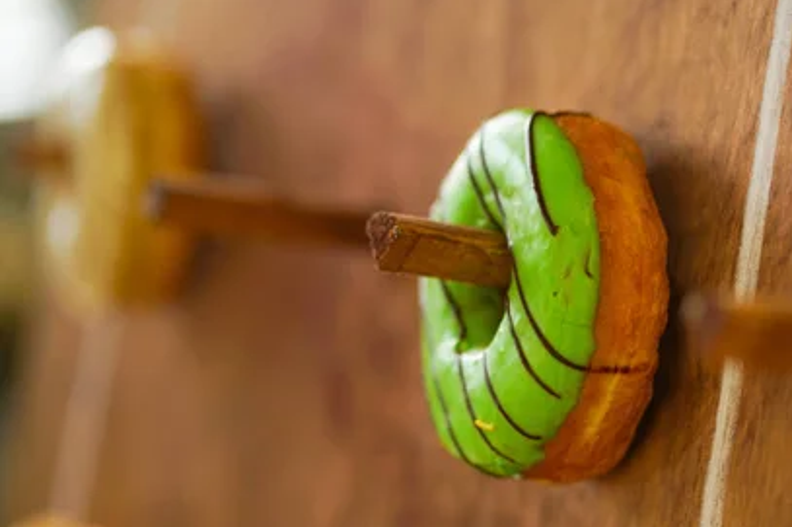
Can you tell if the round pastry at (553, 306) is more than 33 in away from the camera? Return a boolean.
false
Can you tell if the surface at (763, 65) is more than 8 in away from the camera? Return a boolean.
true
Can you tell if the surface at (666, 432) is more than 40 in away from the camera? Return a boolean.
false
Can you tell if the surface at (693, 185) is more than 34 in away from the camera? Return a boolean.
false
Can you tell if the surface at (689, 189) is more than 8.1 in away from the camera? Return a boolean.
true
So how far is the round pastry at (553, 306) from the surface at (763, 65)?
7.9 cm
